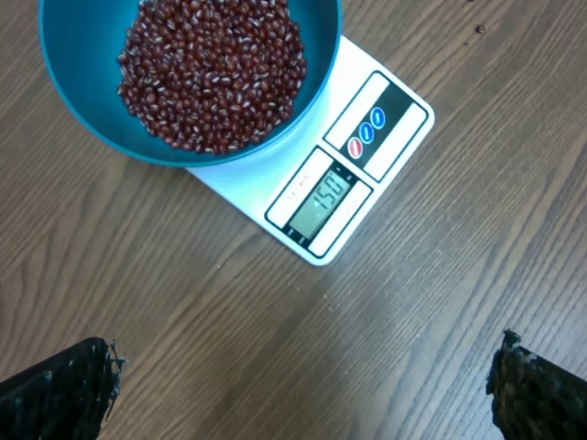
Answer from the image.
Along the hand's up/down axis, how far is the blue bowl at (x=83, y=25) from the gripper's pointing line? Roughly is fine. Write numbers in words. seven centimetres up
how far in front of the tool tip is the blue bowl at (x=83, y=25), along the approach
Roughly is fine. Write numbers in words. twenty centimetres
Does the end effector need a leftward or rightward shift to align with the blue bowl at (x=83, y=25)? left
